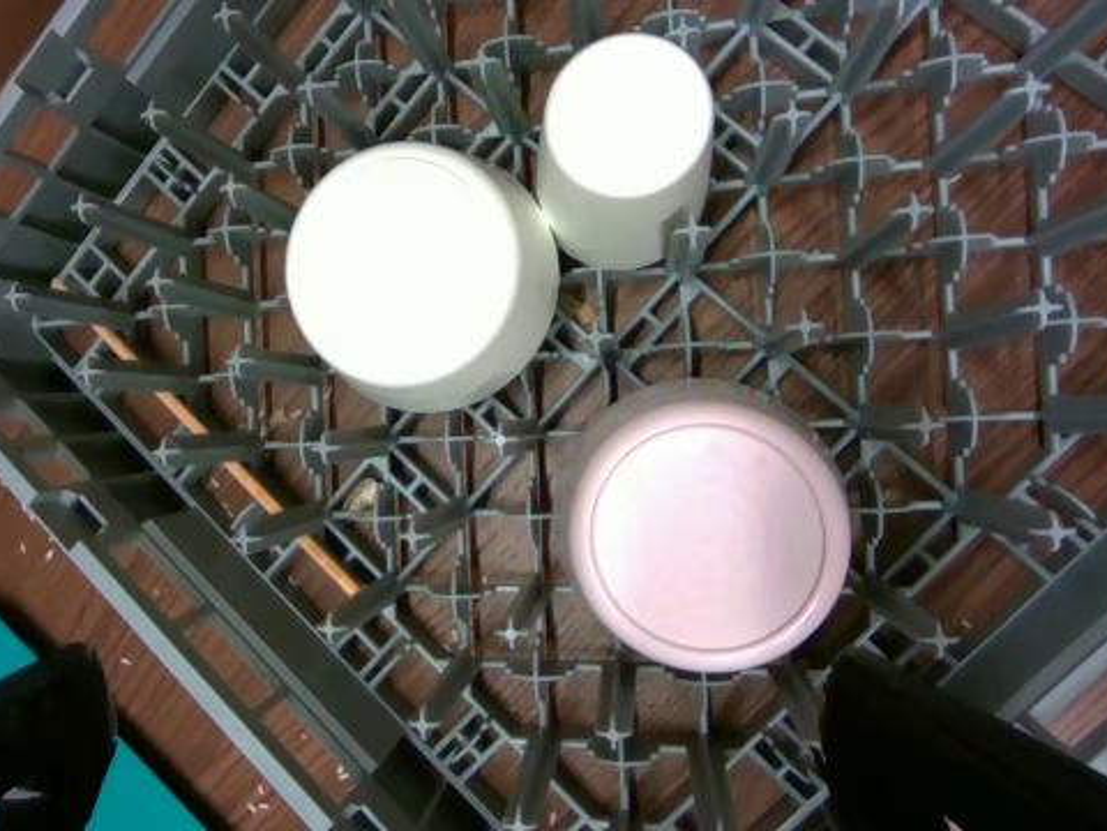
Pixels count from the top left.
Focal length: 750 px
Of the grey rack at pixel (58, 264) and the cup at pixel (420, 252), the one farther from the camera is the grey rack.
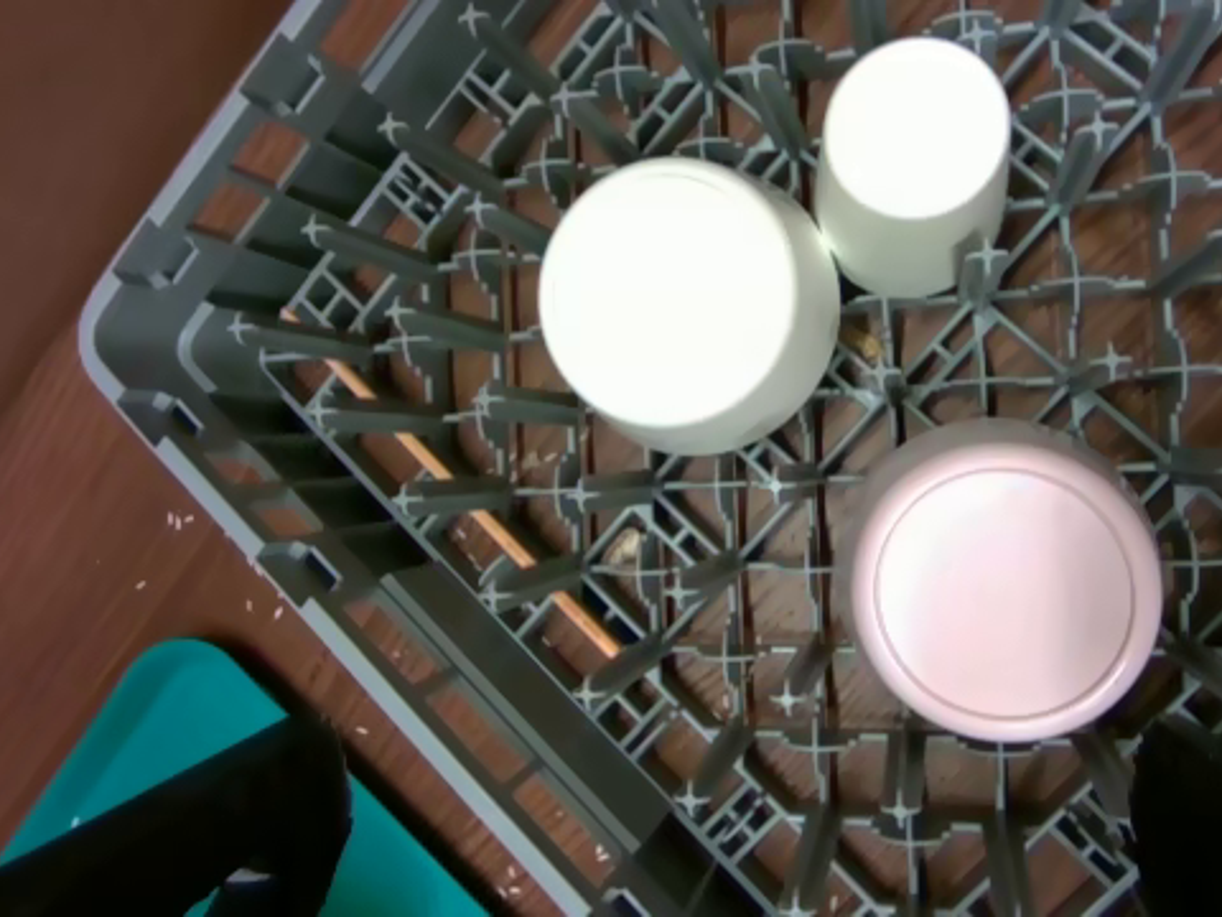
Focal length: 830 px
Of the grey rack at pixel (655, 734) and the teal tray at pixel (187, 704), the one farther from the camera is the teal tray.
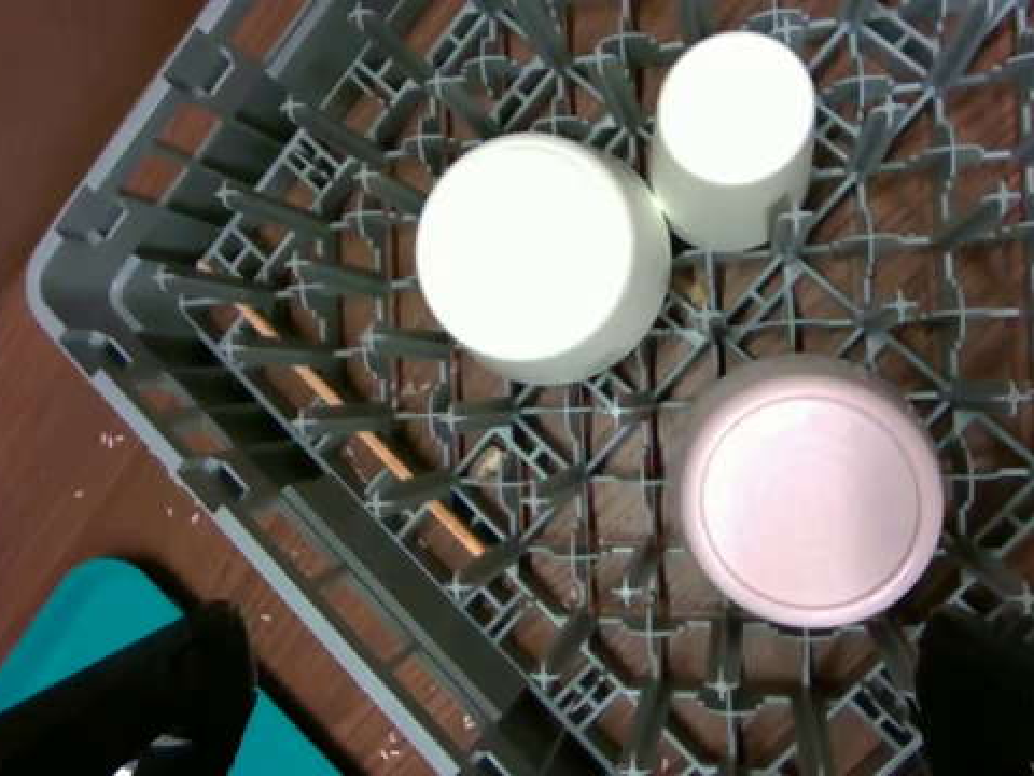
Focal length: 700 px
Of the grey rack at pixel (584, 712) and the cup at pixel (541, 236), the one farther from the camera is the grey rack.
